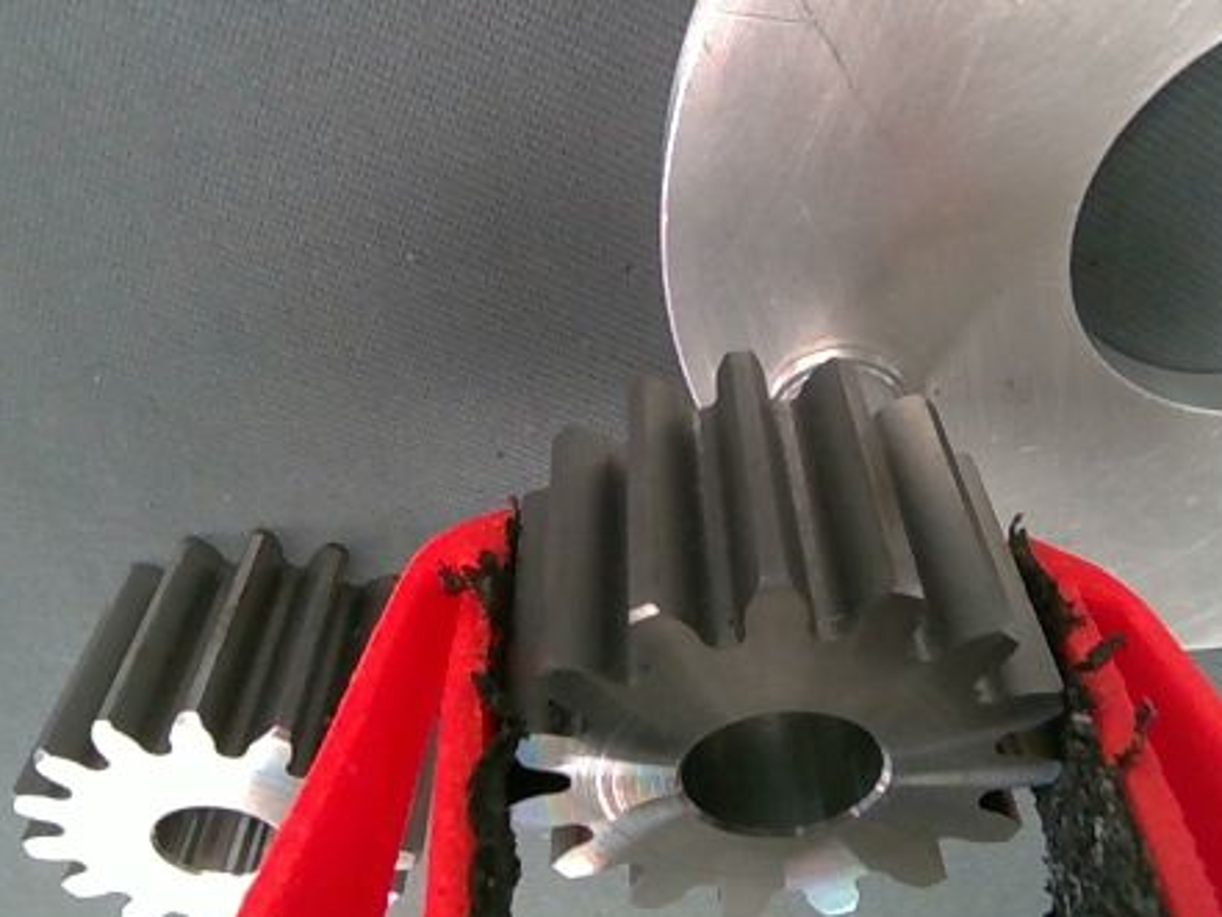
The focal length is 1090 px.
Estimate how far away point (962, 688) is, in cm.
7.6
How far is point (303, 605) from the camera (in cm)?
14.4
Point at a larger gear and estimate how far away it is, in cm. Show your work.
Position in the image: (788, 682)
Edge pixels: (514, 635), (1040, 635)
Size in pixels = 1040 − 514 = 526 px
True size ≈ 3.8 cm
Distance from the camera = focal length × true size ÷ size in pixels = 1090 × 3.8 ÷ 526 = 7.9 cm
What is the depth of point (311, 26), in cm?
10.9
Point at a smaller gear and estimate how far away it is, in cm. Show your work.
Position in the image: (159, 785)
Edge pixels: (104, 893), (279, 544)
Size in pixels = √((279 − 104)² + (893 − 544)²) = 390 px
True size ≈ 5.1 cm
Distance from the camera = focal length × true size ÷ size in pixels = 1090 × 5.1 ÷ 390 = 14.3 cm
